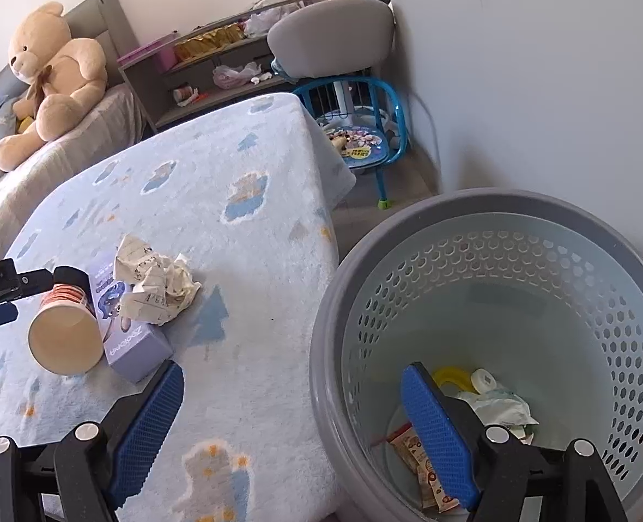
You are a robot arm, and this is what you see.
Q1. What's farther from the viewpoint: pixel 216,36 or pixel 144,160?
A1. Pixel 216,36

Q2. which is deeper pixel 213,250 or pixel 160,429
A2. Pixel 213,250

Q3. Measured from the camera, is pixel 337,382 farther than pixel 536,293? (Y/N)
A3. N

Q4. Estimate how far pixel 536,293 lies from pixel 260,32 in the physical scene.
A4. 64.0in

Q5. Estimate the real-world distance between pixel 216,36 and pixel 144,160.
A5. 51.8in

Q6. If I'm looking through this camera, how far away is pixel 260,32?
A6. 52.2in

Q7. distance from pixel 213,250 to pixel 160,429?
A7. 9.2in

